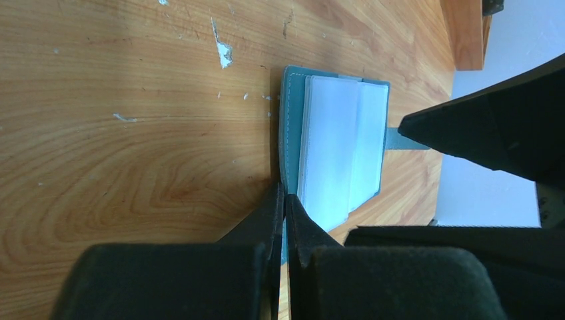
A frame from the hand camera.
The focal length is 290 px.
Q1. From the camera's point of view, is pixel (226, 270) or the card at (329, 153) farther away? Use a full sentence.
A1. Ranking the card at (329, 153) and pixel (226, 270) by depth, the farther comes out as the card at (329, 153).

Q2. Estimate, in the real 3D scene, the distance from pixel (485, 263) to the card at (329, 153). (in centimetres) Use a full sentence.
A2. Pixel (485, 263) and the card at (329, 153) are 10.5 centimetres apart.

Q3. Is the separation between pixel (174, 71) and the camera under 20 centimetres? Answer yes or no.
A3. Yes.

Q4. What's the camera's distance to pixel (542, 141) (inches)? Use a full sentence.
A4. Along the camera's viewing axis, pixel (542, 141) is 5.7 inches out.

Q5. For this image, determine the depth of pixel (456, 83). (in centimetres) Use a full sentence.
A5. The range from the camera to pixel (456, 83) is 65.4 centimetres.

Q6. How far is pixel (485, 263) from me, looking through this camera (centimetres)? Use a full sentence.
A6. The z-distance from the camera to pixel (485, 263) is 7.8 centimetres.

